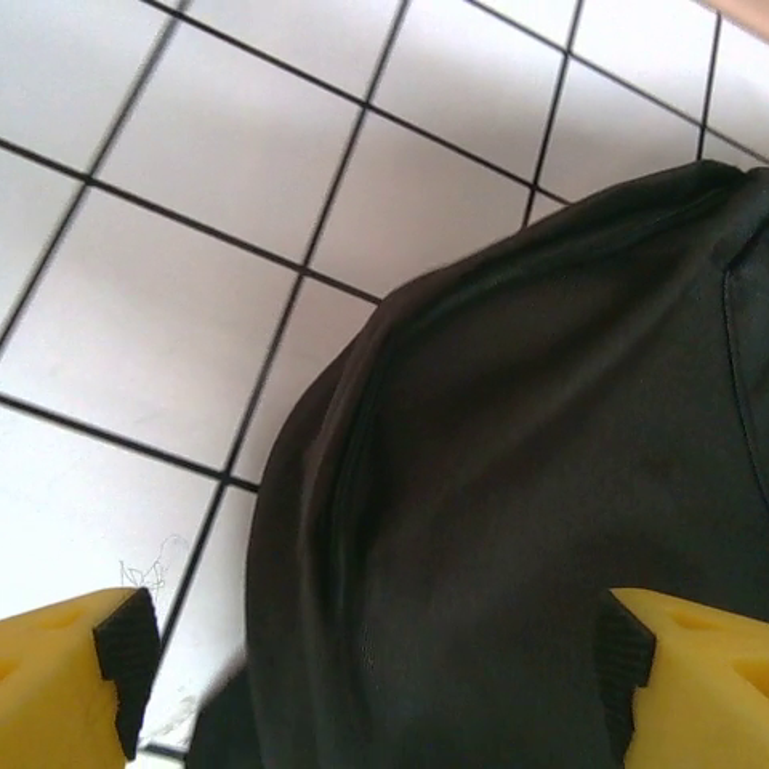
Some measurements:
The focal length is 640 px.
> Should the TCP slide left or right to align with the backpack seen at column 630, row 396? Answer in a sentence.
To reach the backpack seen at column 630, row 396, the hand has to go right.
